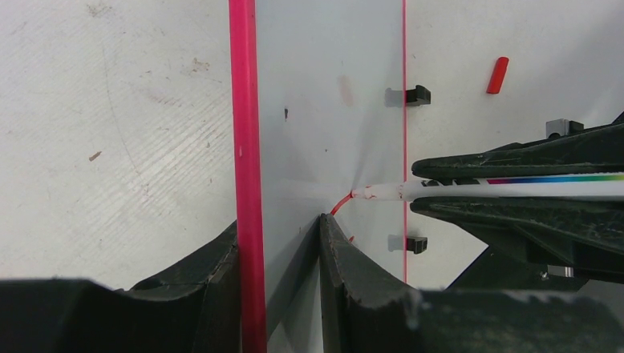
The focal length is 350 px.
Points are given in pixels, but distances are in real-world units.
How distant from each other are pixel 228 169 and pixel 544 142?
0.259m

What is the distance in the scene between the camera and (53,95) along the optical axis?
29.5 cm

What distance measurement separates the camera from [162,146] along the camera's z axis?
0.318 metres

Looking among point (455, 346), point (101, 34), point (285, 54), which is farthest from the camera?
point (101, 34)

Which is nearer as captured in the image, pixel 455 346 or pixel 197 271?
pixel 455 346

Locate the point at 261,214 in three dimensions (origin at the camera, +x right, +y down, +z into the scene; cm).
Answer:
(-1.5, 1.2, 10.4)

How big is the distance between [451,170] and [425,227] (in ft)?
0.824

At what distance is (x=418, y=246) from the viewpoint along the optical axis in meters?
0.349

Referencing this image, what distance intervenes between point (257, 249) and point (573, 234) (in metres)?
0.114

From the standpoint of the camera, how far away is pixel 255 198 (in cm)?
10.1

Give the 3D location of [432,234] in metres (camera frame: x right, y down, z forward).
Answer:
(0.132, 0.063, 0.384)

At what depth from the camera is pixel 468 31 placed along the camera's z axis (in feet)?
1.248

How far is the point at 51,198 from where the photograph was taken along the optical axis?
299 millimetres

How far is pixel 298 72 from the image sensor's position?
128mm

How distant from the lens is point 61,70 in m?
0.295

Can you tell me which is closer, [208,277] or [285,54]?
[208,277]

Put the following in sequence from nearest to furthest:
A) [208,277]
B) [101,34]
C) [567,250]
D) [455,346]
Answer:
[455,346] → [208,277] → [567,250] → [101,34]

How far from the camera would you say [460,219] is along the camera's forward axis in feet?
0.485

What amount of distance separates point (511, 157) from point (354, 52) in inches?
3.69

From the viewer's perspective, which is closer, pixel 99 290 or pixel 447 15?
pixel 99 290

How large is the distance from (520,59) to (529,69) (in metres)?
0.017

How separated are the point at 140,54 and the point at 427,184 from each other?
281 mm

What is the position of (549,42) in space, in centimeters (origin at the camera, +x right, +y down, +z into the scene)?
(27.0, -15.2, 40.3)
